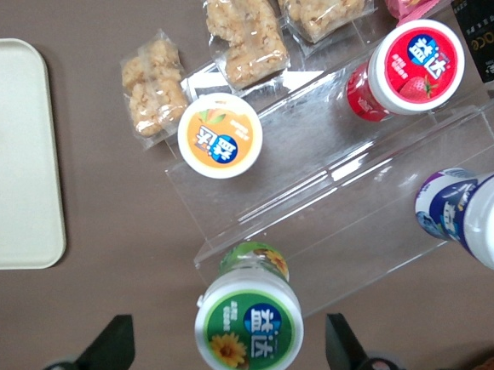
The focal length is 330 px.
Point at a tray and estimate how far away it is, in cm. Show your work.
Pixel: (20, 207)
Edges: (21, 41), (21, 268)
Span in the image = 268 - 41 = 227 px
Physical span: about 26.8 cm
Depth = focal length * physical span / span in the image = 330 * 26.8 / 227 = 39.0 cm
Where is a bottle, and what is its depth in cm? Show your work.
Pixel: (248, 323)
Edges: (198, 311), (300, 311)
Span in the image = 300 - 198 = 102 px
Physical span: about 5.0 cm
Depth = focal length * physical span / span in the image = 330 * 5.0 / 102 = 16.2 cm
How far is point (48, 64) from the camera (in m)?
0.38
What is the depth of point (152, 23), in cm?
36.6
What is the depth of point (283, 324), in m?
0.16
